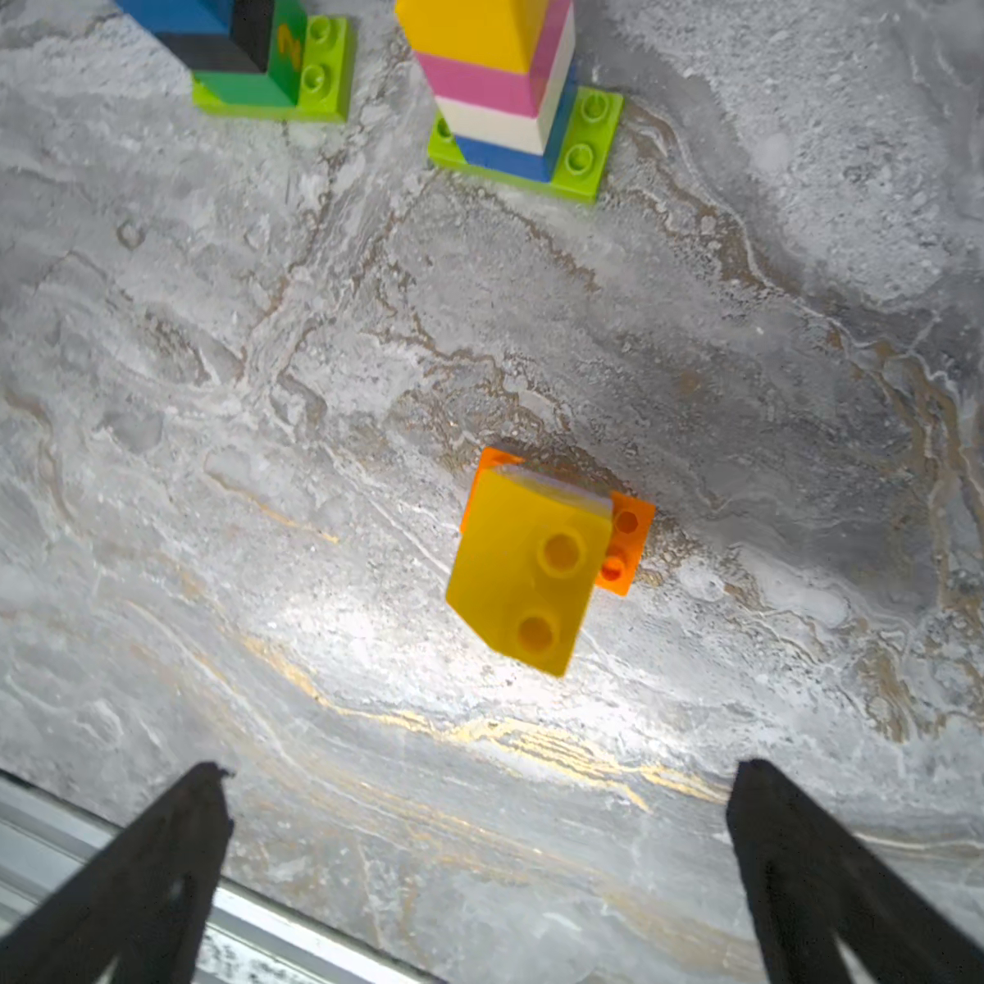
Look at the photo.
<question>In a Cartesian frame with y pointing up over the image, would subtracting the y of the lego at pixel (485, 32) from the y of the yellow brick at pixel (535, 538) give a negative or positive number?</question>
<answer>Negative.</answer>
<question>Were the photo printed and hung upside down on a wall, which of the yellow brick at pixel (535, 538) or the lego at pixel (485, 32) would be seen nearer the floor?</question>
<answer>The lego.</answer>
